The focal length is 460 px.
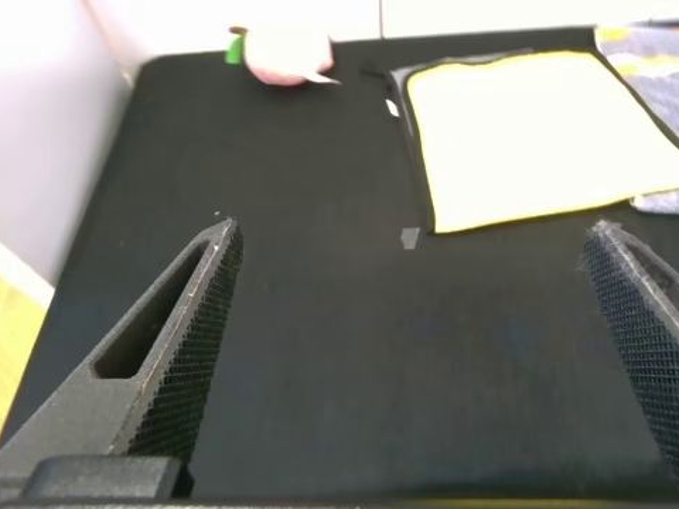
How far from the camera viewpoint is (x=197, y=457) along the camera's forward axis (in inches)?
14.44

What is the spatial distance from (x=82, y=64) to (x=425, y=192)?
1.529 feet

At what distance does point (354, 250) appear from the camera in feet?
1.527

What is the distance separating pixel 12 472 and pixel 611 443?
39.1 cm

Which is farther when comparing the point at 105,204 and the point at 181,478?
the point at 105,204

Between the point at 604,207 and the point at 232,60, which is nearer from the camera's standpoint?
the point at 604,207

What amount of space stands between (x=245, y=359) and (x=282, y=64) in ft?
1.253

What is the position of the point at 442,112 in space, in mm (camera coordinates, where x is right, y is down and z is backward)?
(127, -174, -551)

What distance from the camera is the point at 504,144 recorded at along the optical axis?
51.0cm

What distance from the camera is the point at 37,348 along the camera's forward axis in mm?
435

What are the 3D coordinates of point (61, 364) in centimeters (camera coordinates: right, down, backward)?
(-24.8, 9.8, -42.5)

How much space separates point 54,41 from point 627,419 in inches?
27.72

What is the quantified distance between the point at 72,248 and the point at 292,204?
237mm

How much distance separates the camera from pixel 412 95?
22.69 inches

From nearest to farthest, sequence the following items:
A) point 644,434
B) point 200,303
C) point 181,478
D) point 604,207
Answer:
point 181,478 < point 200,303 < point 644,434 < point 604,207

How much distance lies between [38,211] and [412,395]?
1.386 ft

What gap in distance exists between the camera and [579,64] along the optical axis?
0.574 m

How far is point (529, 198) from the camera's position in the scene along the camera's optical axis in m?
0.464

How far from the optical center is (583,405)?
0.355 metres

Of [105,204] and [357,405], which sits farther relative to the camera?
[105,204]

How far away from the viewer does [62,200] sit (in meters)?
0.532

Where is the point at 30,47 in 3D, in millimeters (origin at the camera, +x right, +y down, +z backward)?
(-331, -223, -511)

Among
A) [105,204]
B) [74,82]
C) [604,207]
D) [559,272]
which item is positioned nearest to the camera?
[559,272]
